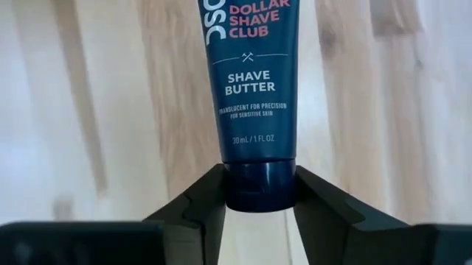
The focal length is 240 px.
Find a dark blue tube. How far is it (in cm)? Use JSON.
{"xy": [249, 26], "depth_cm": 8.0}
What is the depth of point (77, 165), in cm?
18.5
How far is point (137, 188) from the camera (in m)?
0.188
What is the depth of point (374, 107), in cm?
19.4
